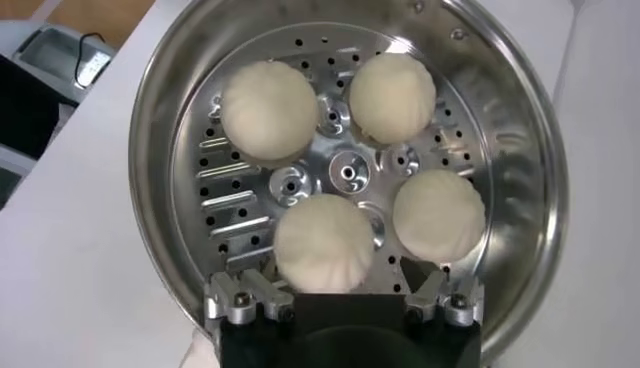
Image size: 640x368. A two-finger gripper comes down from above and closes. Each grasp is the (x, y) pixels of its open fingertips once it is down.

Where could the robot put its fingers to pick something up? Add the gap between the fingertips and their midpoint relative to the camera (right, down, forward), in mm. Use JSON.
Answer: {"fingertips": [[350, 67], [423, 139]], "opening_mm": 90, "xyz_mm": [56, -74, 290]}

